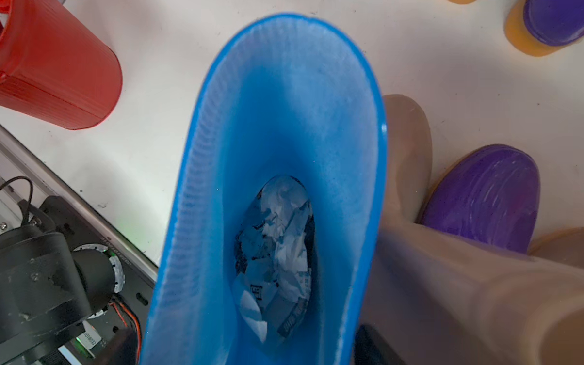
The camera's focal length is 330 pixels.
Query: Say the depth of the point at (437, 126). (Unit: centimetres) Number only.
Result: 35.4
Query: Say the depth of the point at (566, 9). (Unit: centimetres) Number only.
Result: 30.1
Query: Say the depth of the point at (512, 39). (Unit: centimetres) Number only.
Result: 35.5
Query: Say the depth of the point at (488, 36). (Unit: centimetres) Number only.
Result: 36.1
